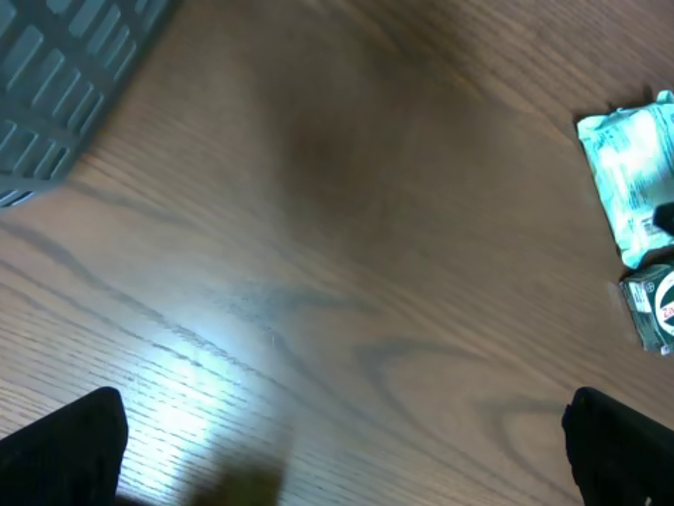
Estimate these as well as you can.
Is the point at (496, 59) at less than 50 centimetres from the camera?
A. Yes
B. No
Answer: A
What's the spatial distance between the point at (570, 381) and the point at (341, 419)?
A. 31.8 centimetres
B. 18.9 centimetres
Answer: B
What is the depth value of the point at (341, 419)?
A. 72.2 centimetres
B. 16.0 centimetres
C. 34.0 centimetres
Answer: C
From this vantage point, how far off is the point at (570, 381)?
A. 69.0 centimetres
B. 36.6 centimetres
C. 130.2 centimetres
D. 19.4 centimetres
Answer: B
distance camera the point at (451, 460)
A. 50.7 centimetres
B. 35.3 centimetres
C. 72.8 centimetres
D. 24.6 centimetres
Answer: B
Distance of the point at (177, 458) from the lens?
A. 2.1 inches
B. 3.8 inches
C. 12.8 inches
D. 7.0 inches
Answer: C
